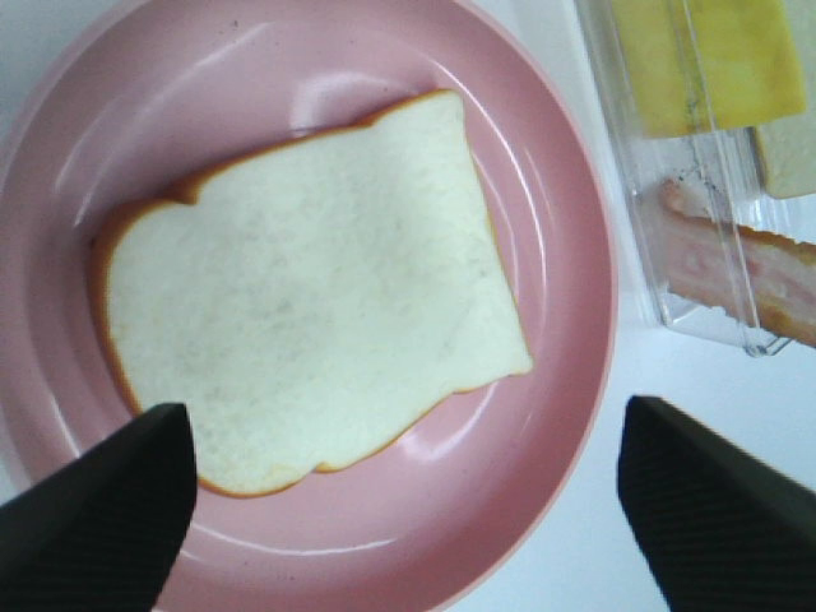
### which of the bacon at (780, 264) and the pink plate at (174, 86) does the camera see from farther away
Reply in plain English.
For the bacon at (780, 264) versus the pink plate at (174, 86), the deeper object is the bacon.

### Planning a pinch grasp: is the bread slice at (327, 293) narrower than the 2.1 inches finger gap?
no

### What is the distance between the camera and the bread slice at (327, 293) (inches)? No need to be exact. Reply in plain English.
The camera's distance to the bread slice at (327, 293) comes out to 7 inches.

